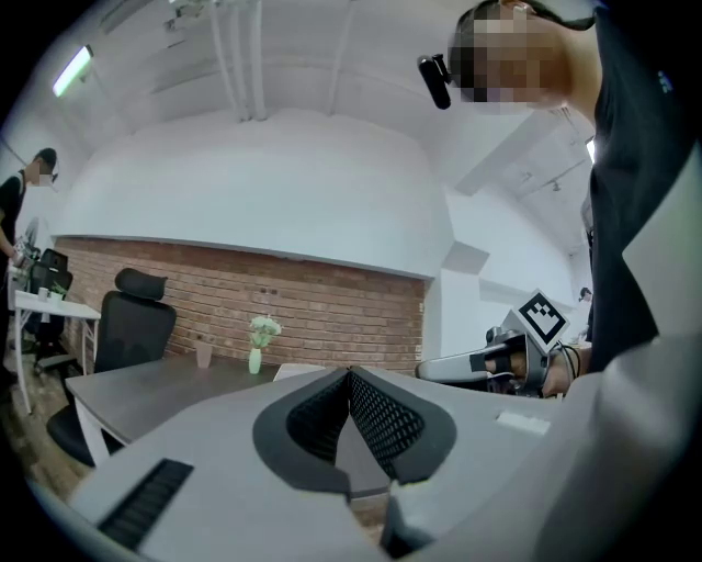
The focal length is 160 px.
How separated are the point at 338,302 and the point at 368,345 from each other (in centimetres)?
35.4

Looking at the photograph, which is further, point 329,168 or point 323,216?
point 329,168

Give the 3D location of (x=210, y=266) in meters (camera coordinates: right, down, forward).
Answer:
(-0.976, -0.109, 0.943)

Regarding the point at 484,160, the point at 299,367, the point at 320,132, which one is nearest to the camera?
the point at 299,367

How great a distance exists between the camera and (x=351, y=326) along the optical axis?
1081 mm

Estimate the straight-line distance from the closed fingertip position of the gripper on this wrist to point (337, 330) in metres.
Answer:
0.985

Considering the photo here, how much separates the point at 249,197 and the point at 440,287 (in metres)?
1.473

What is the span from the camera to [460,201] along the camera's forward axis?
3.620ft

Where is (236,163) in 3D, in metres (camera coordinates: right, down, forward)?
(-0.919, -0.953, 1.000)

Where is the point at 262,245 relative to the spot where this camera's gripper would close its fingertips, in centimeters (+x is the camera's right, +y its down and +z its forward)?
(-54.2, -27.4, 81.1)

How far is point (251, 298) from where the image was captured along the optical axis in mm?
972

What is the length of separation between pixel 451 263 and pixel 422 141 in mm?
1602

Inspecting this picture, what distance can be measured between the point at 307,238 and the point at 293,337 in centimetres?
62.5

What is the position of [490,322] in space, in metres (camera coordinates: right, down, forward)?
(1.436, 0.415, 1.389)

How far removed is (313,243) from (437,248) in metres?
0.891

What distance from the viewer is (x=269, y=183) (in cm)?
101.8

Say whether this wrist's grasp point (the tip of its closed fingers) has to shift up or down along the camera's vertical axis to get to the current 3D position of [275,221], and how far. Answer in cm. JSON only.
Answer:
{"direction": "up", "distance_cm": 44.1}

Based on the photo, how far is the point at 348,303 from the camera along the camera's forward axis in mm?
1108

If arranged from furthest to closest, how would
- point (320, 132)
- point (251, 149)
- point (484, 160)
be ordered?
point (320, 132), point (251, 149), point (484, 160)

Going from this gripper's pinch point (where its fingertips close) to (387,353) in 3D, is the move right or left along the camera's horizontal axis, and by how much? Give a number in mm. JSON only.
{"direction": "right", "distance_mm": 248}

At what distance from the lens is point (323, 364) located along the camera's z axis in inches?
38.85

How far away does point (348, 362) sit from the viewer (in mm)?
1025

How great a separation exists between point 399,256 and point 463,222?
1.838 feet

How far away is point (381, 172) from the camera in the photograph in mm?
1256

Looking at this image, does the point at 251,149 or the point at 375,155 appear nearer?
the point at 251,149

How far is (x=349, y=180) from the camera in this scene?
3.815ft

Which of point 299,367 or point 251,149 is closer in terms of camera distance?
point 299,367
